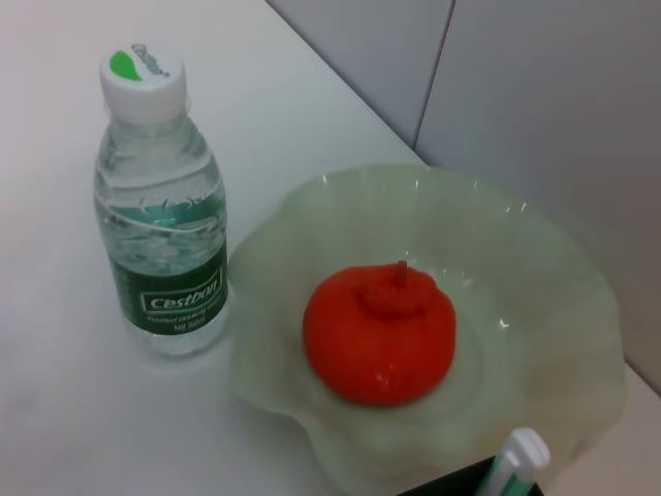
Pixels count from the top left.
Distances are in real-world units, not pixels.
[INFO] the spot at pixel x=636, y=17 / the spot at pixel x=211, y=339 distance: 28 cm
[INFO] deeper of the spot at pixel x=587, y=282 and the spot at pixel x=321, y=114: the spot at pixel x=321, y=114
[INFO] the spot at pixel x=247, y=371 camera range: 31 cm
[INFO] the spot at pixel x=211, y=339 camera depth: 37 cm
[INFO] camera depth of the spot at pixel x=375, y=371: 32 cm
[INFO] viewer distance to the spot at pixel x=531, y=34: 36 cm
